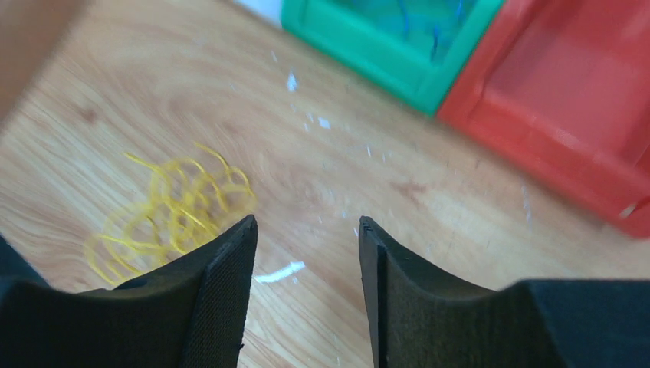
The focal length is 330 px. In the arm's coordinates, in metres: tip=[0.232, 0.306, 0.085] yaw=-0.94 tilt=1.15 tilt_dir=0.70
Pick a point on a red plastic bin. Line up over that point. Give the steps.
Red plastic bin: at (547, 100)
Spot straight below the gripper: (330, 240)
Error right in the image ≈ 0.143 m
Error up in the image ≈ 0.086 m
Image right, in the arm's axes = (cos(yaw), sin(yaw)) = (cos(-0.94), sin(-0.94)) = (0.590, -0.808)
Image up, in the arm's axes = (-sin(yaw), cos(yaw)) = (0.808, 0.590)
Move = error right × image right + error up × image up = 0.143 × (0.590, -0.808) + 0.086 × (0.808, 0.590) = (0.154, -0.065) m
Goal = tip + move = (0.232, 0.306) + (0.154, -0.065) = (0.386, 0.241) m
Distance to move = √(0.154² + (-0.065)²) = 0.167 m
Lined up before the move (within 0.02 m)? 0.167 ≥ 0.02, so no
